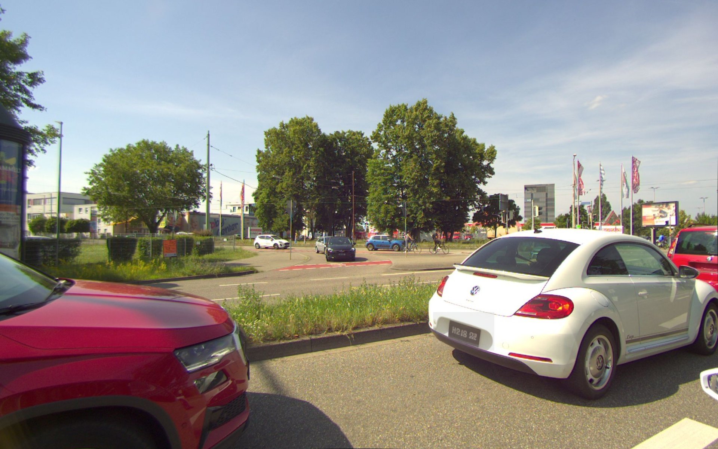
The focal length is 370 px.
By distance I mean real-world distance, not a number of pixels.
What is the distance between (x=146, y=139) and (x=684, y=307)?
9291 cm

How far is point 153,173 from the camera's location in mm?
76208

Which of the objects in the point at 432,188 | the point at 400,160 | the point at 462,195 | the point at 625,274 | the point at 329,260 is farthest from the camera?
the point at 462,195

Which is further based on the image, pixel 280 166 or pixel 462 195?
pixel 280 166

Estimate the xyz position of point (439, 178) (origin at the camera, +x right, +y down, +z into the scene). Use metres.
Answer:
(12.30, -7.43, 58.36)

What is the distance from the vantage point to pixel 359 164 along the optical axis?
234 feet

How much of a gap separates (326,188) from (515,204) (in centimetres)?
3348

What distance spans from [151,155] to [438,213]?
200 feet

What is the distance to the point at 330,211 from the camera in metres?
72.7

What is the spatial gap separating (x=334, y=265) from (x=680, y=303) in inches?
546

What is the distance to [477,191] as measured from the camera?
61.5m

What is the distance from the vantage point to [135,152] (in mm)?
77814

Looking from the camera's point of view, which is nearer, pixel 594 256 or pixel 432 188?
pixel 594 256

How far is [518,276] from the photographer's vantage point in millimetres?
3490

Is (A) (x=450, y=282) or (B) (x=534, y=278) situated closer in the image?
(B) (x=534, y=278)

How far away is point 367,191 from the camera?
6258 centimetres

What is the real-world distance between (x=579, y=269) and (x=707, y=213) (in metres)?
71.7

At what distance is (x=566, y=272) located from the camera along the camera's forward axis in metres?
3.45

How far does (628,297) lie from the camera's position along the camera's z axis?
368 cm

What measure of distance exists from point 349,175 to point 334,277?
57.9 meters

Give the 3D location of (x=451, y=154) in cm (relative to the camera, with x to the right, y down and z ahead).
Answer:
(1441, -1115, 5884)

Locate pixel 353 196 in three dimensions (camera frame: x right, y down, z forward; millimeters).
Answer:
(-1534, -5691, 71293)

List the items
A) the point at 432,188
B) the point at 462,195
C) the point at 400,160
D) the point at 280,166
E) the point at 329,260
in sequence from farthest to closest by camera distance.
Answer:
1. the point at 280,166
2. the point at 462,195
3. the point at 400,160
4. the point at 432,188
5. the point at 329,260
